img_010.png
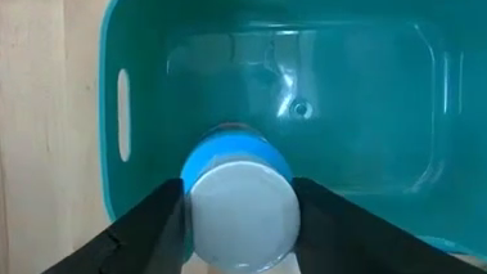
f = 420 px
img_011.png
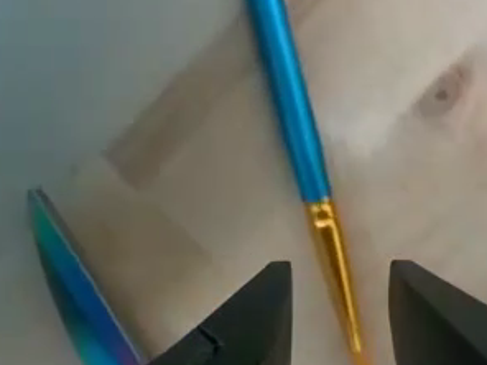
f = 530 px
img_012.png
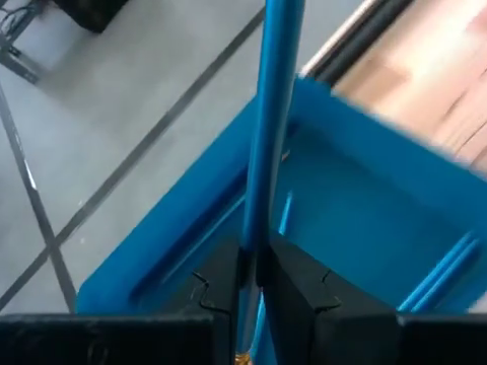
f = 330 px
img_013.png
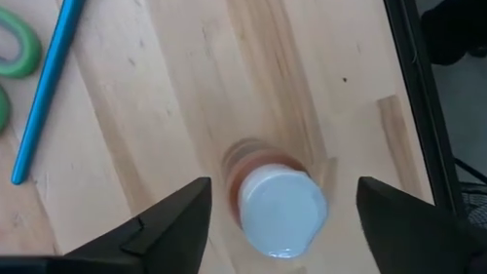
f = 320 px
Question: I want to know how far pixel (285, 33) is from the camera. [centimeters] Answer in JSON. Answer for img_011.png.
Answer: {"result_cm": 11.7}

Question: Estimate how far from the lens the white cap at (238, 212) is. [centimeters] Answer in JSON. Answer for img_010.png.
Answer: {"result_cm": 9.5}

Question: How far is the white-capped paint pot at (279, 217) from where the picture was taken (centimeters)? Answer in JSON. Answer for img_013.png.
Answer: {"result_cm": 9.5}

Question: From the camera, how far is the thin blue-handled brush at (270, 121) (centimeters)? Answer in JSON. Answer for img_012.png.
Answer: {"result_cm": 7.8}

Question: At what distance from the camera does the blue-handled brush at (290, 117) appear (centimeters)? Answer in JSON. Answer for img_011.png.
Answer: {"result_cm": 11.9}

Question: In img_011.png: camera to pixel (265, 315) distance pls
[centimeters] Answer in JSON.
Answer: {"result_cm": 7.9}

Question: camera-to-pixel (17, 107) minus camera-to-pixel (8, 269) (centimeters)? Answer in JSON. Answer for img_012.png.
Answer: {"result_cm": 62.0}

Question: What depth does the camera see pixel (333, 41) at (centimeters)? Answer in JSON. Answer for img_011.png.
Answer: {"result_cm": 12.1}

